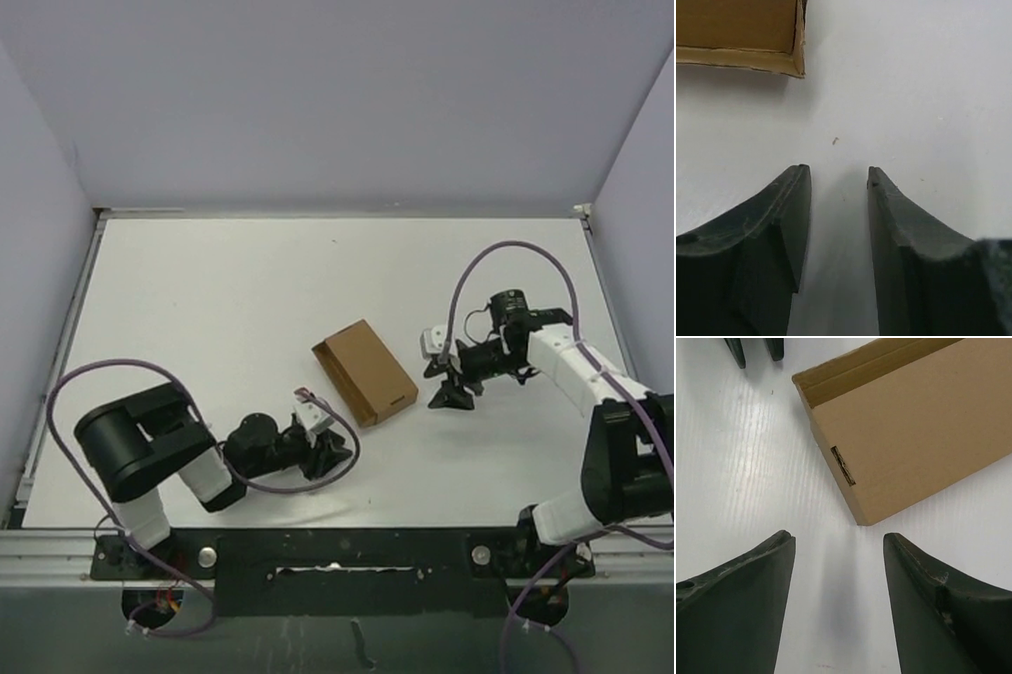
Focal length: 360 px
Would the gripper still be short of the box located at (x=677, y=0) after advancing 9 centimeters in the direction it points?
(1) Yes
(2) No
(2)
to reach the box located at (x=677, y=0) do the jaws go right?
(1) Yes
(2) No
(2)
